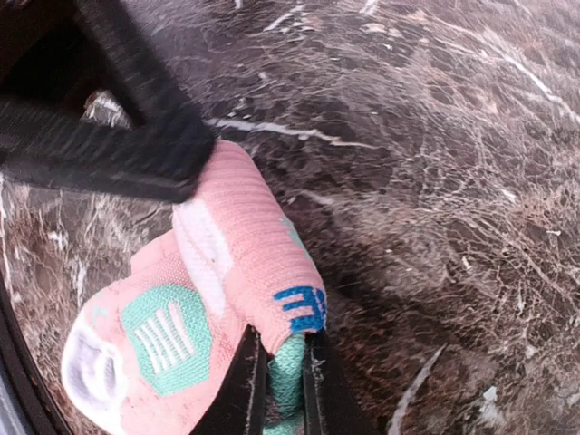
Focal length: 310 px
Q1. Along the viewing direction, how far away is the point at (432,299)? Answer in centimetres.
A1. Somewhere near 11.4 centimetres.

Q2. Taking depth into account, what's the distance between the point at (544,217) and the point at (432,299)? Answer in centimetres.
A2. It comes to 6.9 centimetres.

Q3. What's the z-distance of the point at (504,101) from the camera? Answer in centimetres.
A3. Maybe 13.2 centimetres.

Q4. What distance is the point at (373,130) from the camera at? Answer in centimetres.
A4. Depth: 14.8 centimetres.

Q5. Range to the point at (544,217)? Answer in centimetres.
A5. Depth: 10.8 centimetres.

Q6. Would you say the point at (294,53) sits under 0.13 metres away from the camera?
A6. No.

